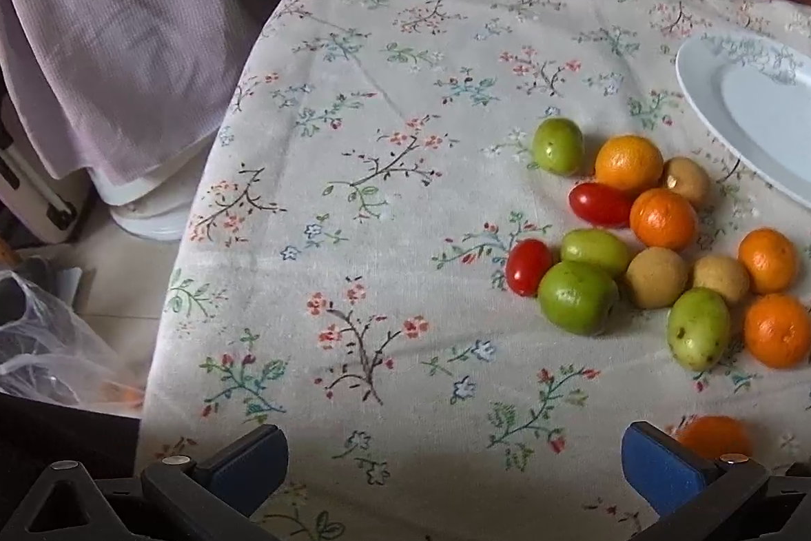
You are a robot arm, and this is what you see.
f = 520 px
Would a ruler show the green fruit at (579, 296) as wider than 5 cm?

No

Identify the one closer to the camera: the white plate or the orange at (778, 330). Tell me briefly.

The orange, I think.

How far do you reckon the tomato at (529, 259) is from the orange at (778, 330)? Tell me briefly.

Looks like 11.2 cm.

